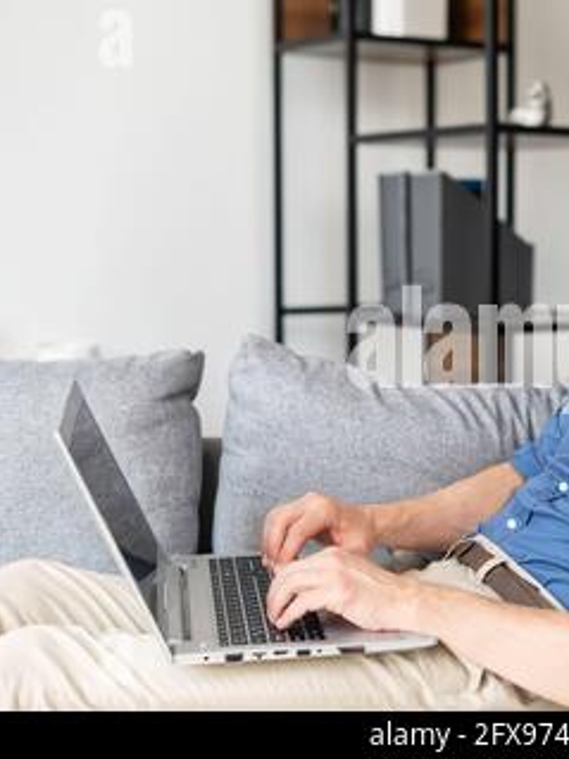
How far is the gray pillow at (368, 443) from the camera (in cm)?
259.2
